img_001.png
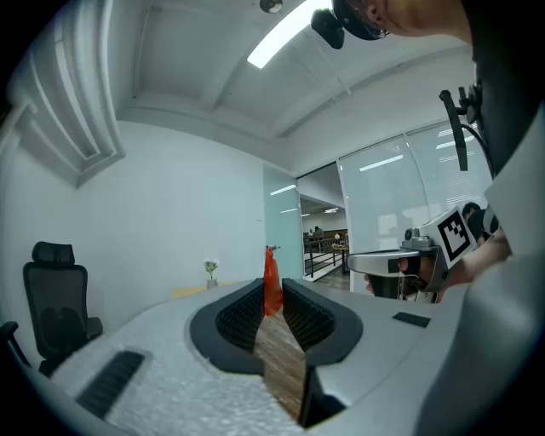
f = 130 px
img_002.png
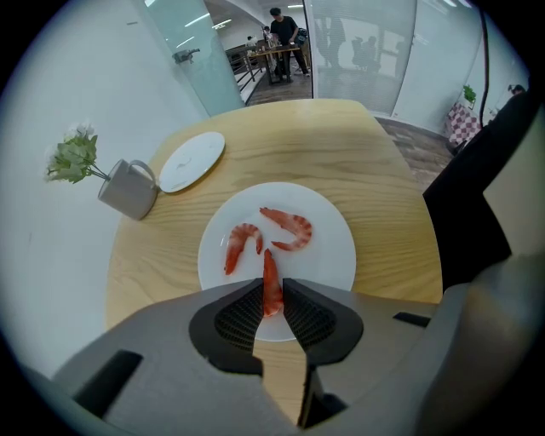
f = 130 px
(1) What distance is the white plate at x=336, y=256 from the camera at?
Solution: 0.11m
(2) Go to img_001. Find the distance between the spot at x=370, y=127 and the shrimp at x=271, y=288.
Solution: 2.47m
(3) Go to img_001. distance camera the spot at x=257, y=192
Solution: 1.94m
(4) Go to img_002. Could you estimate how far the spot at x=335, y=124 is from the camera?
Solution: 0.19m
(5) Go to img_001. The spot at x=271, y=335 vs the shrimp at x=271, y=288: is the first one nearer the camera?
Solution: no
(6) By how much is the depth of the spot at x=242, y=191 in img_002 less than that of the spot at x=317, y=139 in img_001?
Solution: 2.03m
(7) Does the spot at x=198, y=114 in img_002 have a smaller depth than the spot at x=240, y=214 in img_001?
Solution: yes
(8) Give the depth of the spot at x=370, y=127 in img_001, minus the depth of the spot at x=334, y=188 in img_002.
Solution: 1.30m
